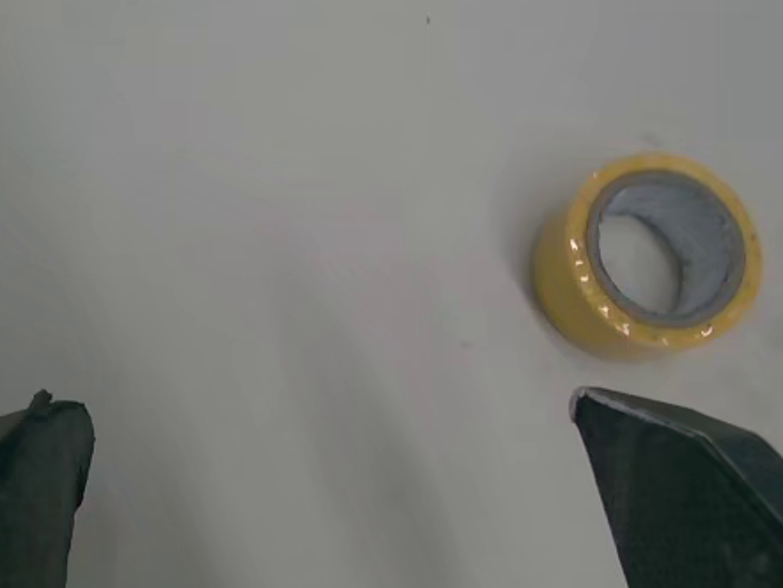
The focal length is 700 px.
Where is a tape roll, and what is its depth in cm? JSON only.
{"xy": [668, 192], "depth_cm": 15.8}
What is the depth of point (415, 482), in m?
0.142
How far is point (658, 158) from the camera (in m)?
0.155
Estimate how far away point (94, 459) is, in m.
0.135
